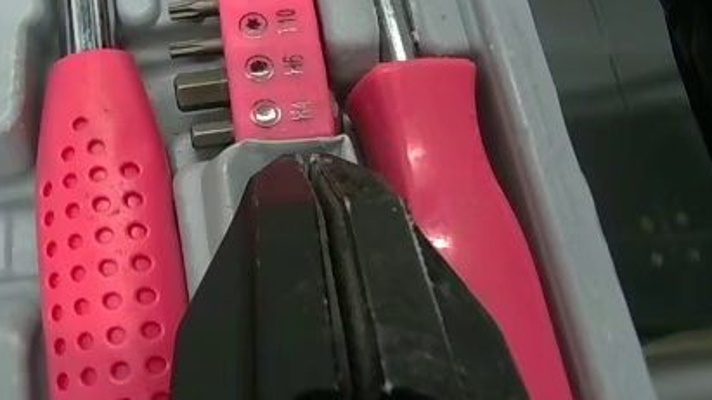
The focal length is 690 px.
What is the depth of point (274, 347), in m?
0.060
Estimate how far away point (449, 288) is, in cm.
6.7
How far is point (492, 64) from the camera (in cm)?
10.9
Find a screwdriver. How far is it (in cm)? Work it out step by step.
Pixel: (411, 108)
Edge pixels: (358, 136), (474, 100)
Size in pixels = √((474 − 358)² + (136 − 100)²) = 121 px
Physical size ≈ 1.8 cm
Depth = focal length × physical size / size in pixels = 690 × 1.8 / 121 = 10.3 cm
